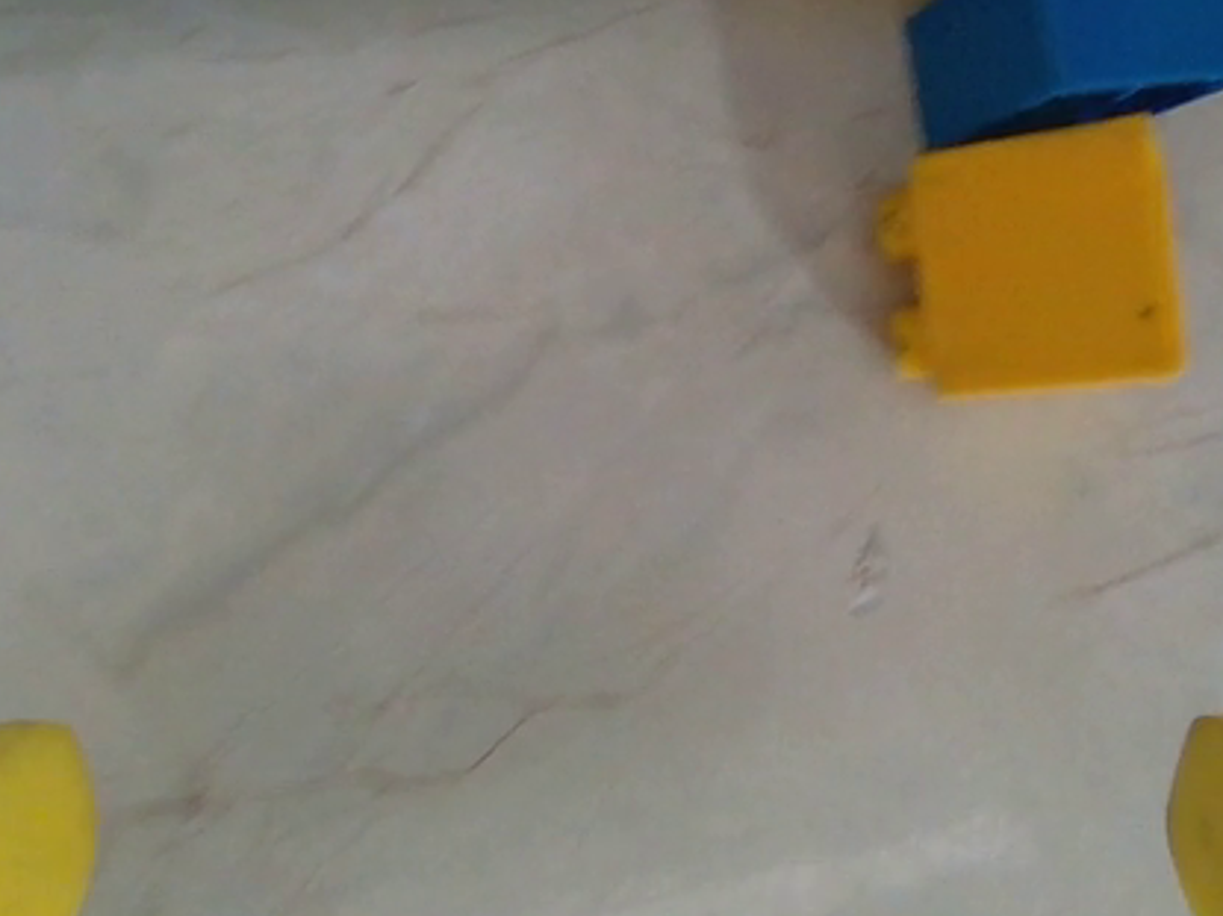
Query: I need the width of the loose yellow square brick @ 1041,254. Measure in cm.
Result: 3.1 centimetres
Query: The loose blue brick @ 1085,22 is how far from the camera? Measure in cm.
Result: 13.4 centimetres
